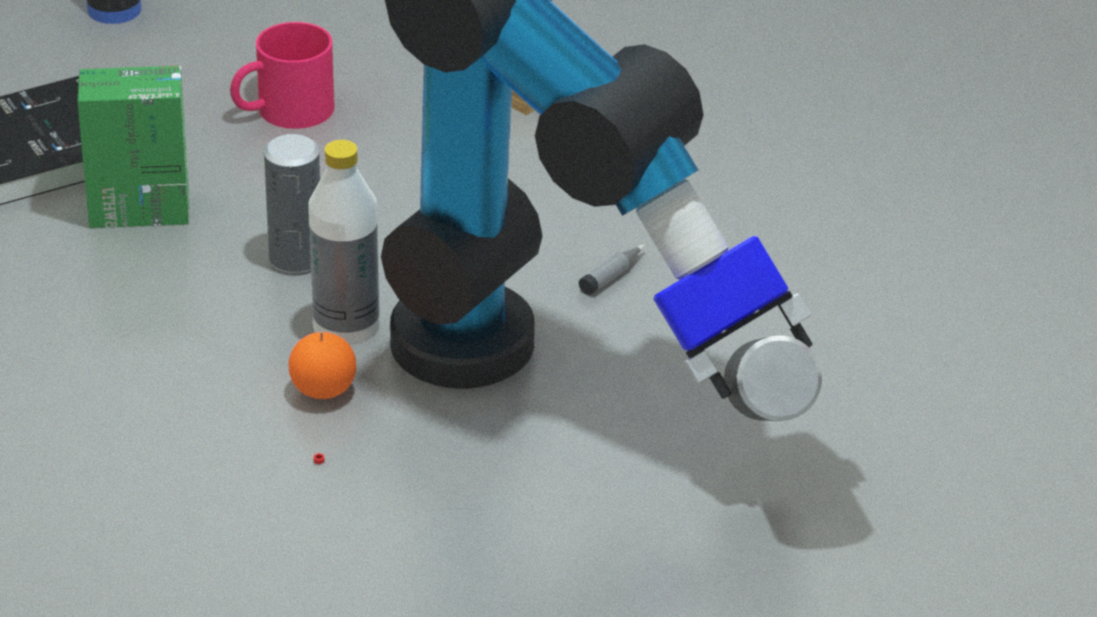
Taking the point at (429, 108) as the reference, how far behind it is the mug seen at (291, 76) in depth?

Around 1.5ft.

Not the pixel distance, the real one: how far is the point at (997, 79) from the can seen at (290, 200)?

Around 2.7ft.

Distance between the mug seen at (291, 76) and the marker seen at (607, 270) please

Around 1.4ft.

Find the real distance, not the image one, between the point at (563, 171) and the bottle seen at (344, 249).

Around 0.9ft.

